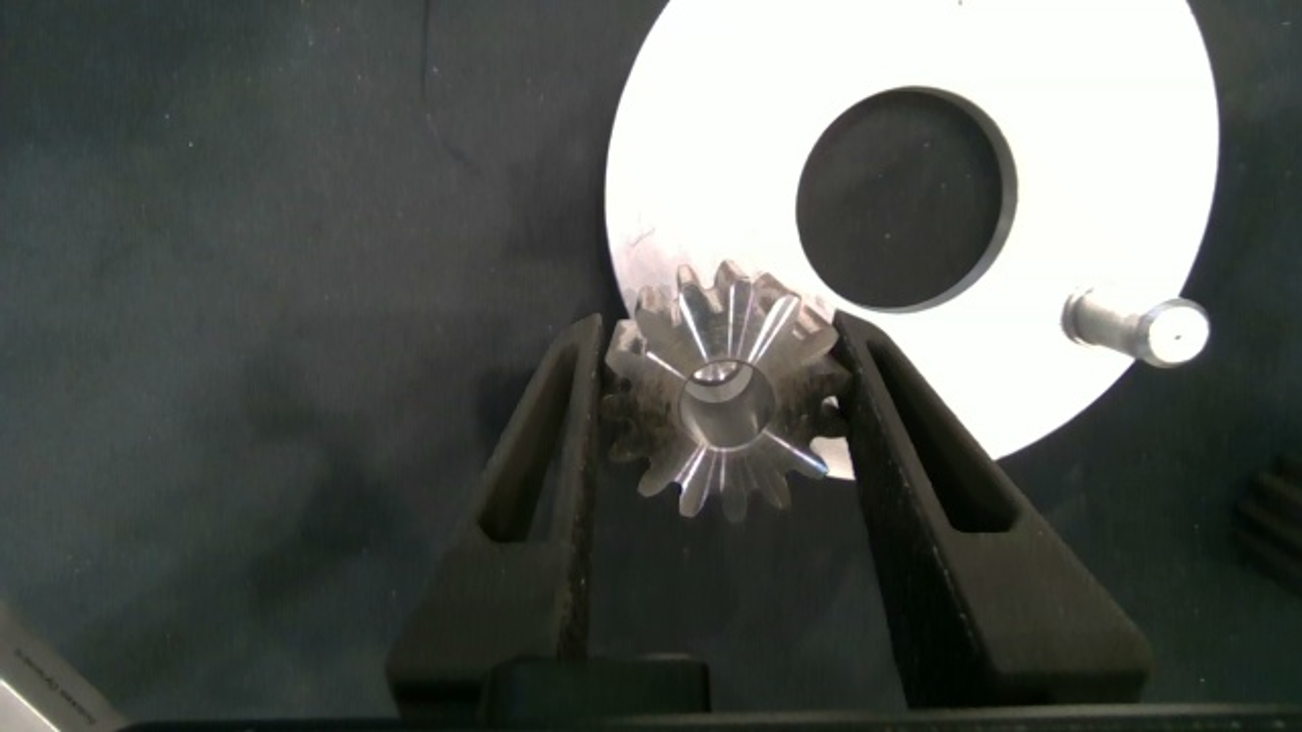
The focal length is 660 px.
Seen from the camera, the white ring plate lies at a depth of 5.6 in.
